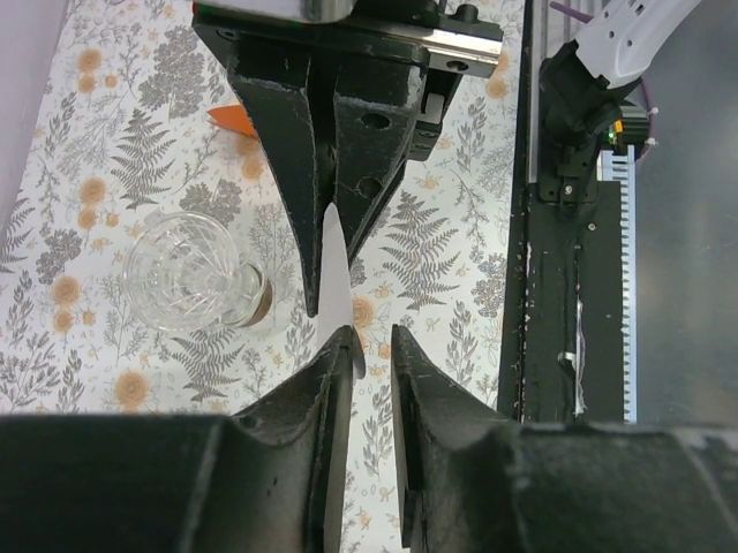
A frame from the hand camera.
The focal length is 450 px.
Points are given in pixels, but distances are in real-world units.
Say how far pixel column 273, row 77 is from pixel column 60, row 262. 668 mm
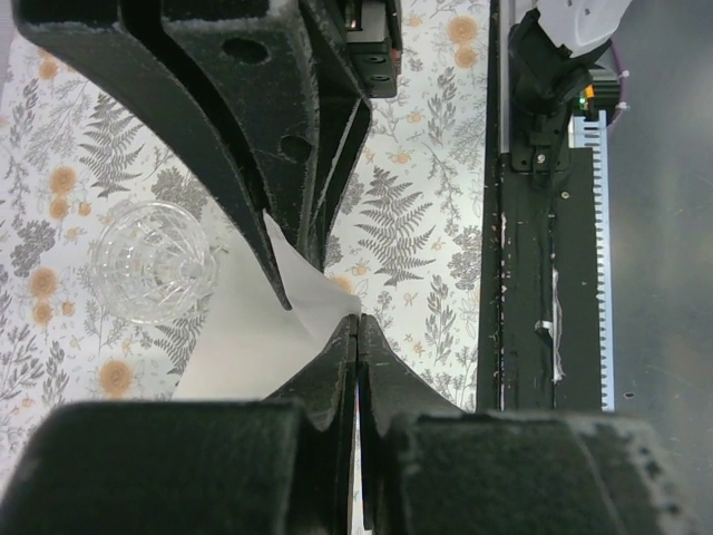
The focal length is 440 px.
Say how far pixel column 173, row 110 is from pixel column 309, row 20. 36 mm
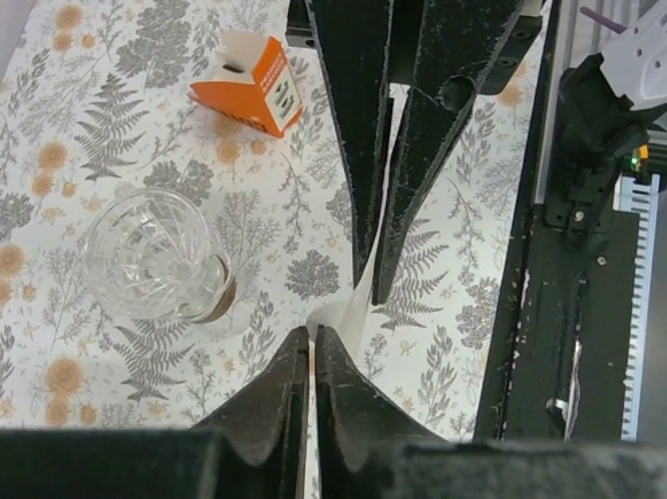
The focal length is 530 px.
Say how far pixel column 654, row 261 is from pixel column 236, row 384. 475 mm
